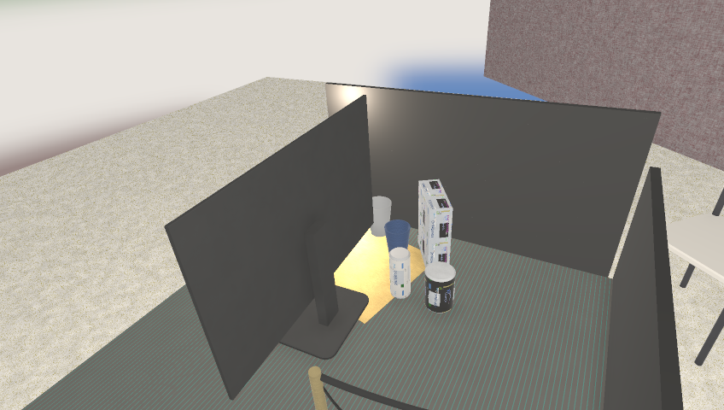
Report the depth value at the spot at column 388, row 213. (Unit: centimeters) A rough figure will do. Write numbers in words.
Answer:
One hundred twenty-six centimetres
If I'm looking through this camera, how far away is the monitor at column 280, row 248? (Unit: centimeters) A rough figure will do. Write numbers in words.
Answer:
Seventy-nine centimetres
Is the spot at column 421, row 175 nearer to the camera than the can at column 399, row 272, or the other way round?
Answer:
The can at column 399, row 272
I'd like the distance from the camera to the box at column 434, row 222. (Unit: centimeters) A rough figure will do. Write numbers in words.
Answer:
One hundred four centimetres
what depth is the cup at column 397, row 238 at
(Unit: centimeters) A rough figure will do. Write numbers in words.
Answer:
One hundred fifteen centimetres
How far back from the spot at column 255, row 300 is the spot at column 356, row 291 along the optical axis? (Unit: centimeters) A rough figure will do. Write numbers in words.
Answer:
Thirty-three centimetres
Between the can at column 399, row 272 and the cup at column 397, row 238, how far is it? (Unit: centimeters) A rough figure will do. Write numbers in words.
Answer:
Fifteen centimetres
